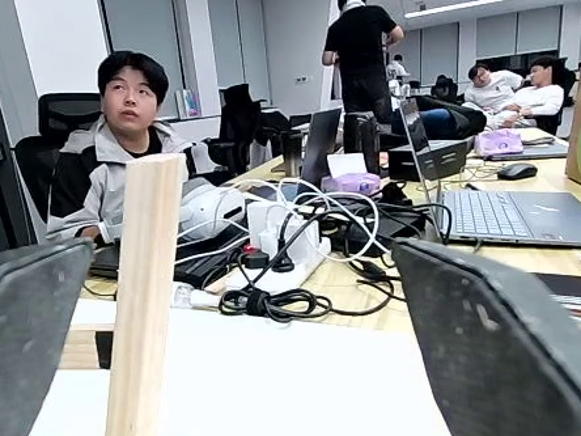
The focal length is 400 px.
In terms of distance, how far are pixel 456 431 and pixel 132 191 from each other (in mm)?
108

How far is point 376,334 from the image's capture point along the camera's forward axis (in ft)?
1.460

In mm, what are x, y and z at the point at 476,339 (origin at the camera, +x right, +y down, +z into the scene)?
(31, 20, 71)

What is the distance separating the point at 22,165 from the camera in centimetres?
127.6

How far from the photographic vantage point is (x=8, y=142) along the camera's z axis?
1.578m

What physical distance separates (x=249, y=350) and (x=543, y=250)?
498 millimetres

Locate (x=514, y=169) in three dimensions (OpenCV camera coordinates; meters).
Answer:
(0.624, -0.136, 1.208)

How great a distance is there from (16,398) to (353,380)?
0.351 metres

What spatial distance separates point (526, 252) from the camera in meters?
0.662

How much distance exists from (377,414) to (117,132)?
106.9 cm

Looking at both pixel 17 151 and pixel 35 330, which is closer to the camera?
pixel 35 330

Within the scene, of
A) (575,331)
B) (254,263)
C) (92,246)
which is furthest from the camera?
(254,263)

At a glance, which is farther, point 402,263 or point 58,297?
point 402,263

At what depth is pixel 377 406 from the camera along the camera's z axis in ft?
1.128

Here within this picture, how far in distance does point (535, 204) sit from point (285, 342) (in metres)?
0.682

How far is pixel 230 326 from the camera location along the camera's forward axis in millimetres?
473

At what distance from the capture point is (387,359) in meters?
0.404

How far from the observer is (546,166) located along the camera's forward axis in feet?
4.223

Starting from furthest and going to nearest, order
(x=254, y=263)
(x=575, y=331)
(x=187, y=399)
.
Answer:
(x=254, y=263), (x=187, y=399), (x=575, y=331)

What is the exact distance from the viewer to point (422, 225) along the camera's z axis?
786 millimetres

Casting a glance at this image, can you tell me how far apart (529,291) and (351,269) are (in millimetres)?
574

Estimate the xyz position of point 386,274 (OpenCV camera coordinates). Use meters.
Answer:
(0.139, 0.083, 0.605)

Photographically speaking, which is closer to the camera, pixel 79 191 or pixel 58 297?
pixel 58 297
